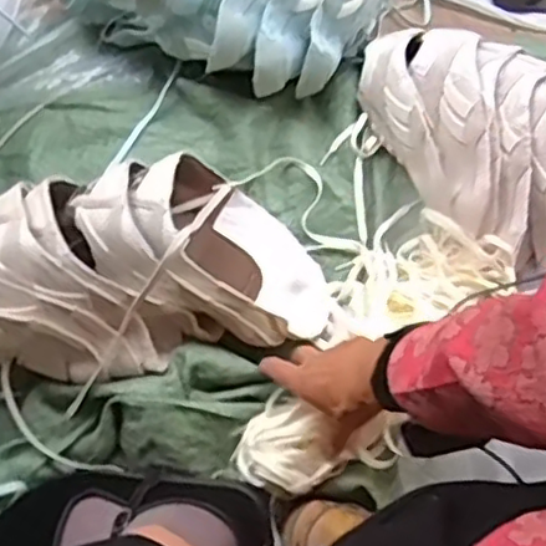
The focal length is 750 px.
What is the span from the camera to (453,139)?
2.429 feet

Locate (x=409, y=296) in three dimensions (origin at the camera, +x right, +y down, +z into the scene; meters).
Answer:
(0.129, 0.021, 0.717)

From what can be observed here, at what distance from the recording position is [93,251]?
2.354 feet

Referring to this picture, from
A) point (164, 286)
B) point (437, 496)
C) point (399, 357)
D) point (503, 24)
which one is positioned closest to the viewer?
point (437, 496)

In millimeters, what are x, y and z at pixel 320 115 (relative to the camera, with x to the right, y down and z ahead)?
(54, -182, 856)

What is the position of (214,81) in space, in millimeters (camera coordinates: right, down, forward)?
(-68, -220, 853)

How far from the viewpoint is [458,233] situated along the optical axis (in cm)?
73.5

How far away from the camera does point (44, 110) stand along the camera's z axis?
2.835ft

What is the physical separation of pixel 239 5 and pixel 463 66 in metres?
0.240

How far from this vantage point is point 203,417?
71.8cm

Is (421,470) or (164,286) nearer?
(421,470)

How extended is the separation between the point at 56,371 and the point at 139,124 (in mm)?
279

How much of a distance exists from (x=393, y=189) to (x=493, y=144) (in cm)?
12.9

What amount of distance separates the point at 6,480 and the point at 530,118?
0.591 meters

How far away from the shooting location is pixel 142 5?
30.74 inches

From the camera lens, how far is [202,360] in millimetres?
731

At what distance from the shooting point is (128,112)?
0.865 meters

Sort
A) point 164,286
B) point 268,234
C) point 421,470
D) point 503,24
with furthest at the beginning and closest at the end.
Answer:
1. point 503,24
2. point 268,234
3. point 164,286
4. point 421,470

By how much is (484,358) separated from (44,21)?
71.6 cm

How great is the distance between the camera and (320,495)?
27.57 inches

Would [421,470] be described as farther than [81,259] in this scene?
No

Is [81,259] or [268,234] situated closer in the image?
[81,259]

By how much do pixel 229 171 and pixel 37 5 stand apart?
36.7cm
